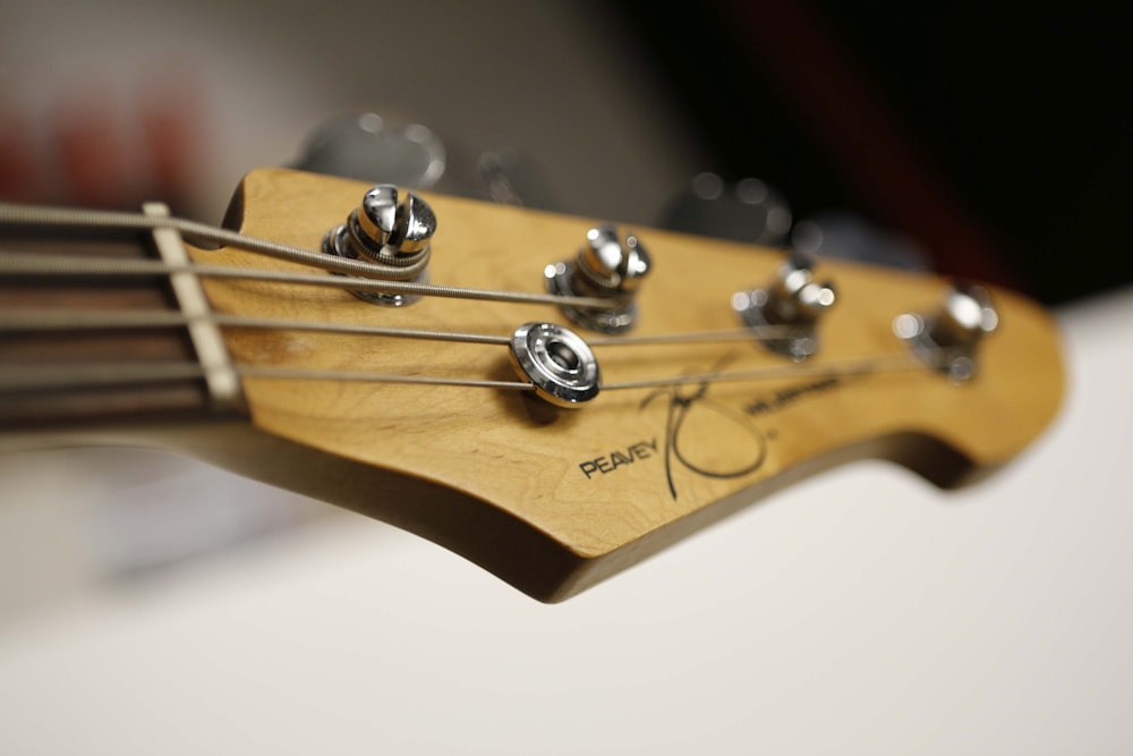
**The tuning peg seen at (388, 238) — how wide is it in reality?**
0.9 inches

